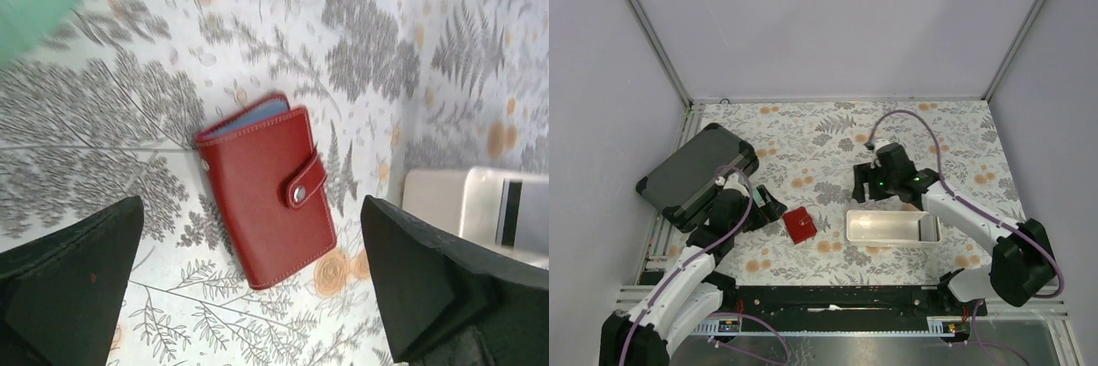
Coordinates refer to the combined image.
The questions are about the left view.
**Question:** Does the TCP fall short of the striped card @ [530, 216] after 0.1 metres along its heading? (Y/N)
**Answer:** Y

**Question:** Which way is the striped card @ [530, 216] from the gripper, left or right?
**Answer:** right

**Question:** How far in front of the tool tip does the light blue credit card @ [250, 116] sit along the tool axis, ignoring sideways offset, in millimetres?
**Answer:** 90 millimetres

